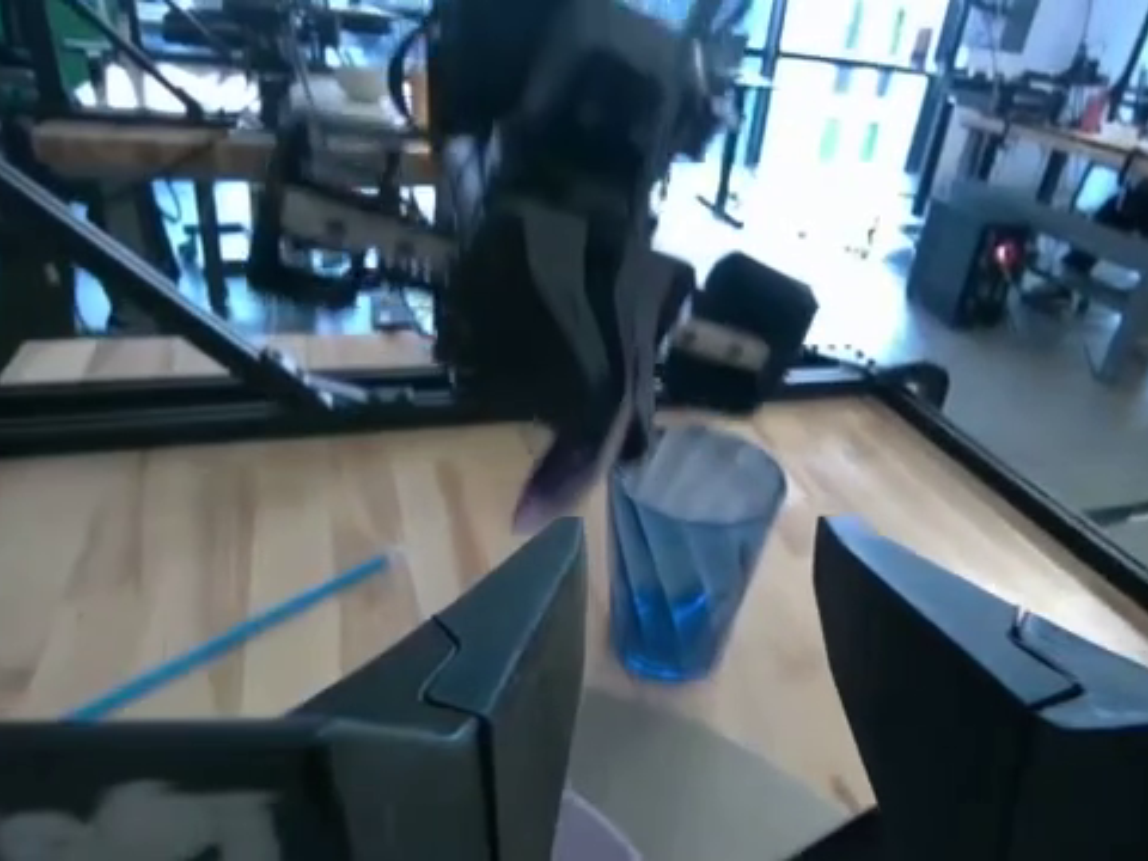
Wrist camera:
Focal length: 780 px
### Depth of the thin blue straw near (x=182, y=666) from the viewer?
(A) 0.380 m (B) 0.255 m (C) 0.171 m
A

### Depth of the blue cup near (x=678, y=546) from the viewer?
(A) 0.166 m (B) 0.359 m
B

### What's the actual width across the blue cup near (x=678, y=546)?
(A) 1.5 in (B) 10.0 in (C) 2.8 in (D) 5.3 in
C

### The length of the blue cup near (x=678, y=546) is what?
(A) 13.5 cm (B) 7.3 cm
A

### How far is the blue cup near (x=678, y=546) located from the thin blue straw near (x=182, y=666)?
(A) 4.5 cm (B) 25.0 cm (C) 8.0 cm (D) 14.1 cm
B

